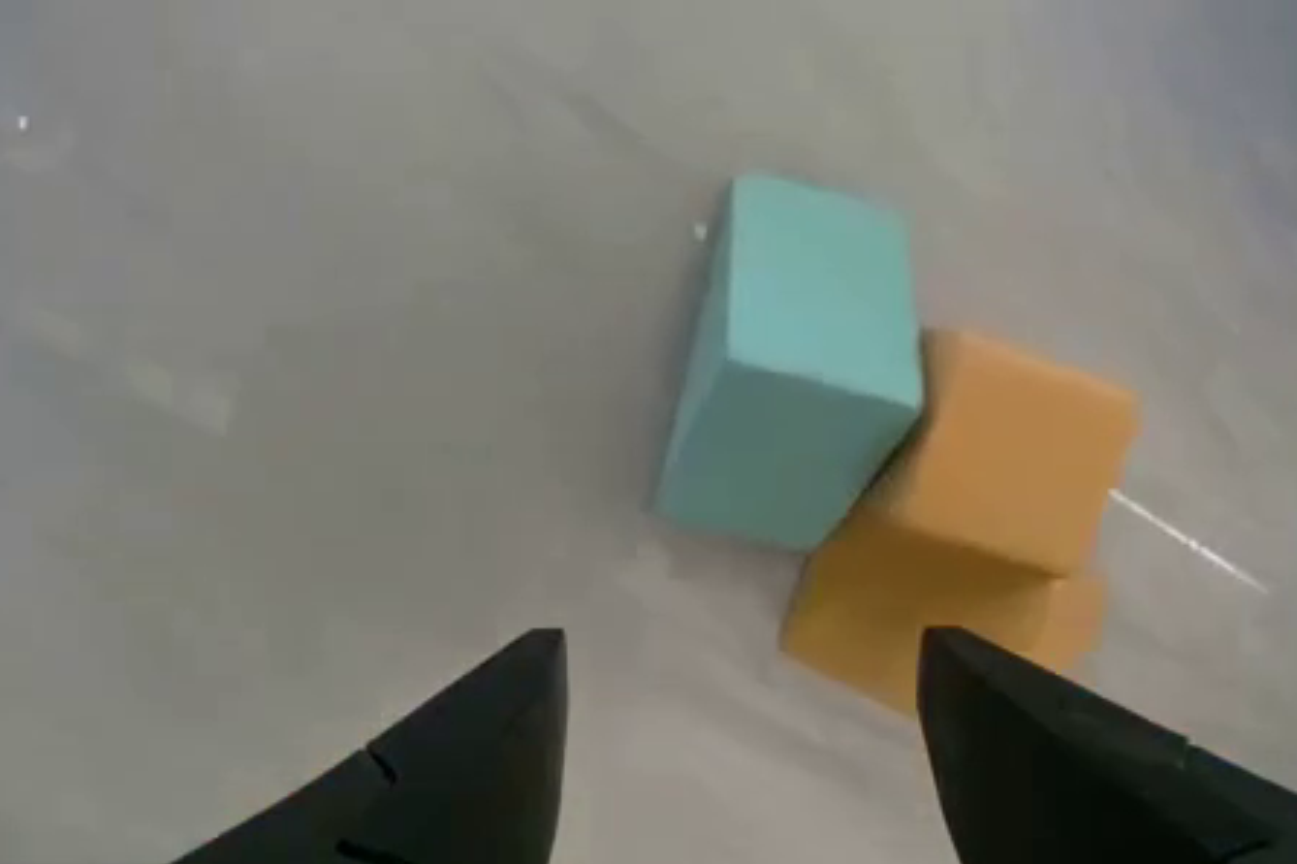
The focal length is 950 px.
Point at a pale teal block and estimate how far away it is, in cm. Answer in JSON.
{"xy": [804, 382], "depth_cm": 12.8}
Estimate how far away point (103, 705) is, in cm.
15.7
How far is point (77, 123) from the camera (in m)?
0.140
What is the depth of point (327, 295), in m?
0.150
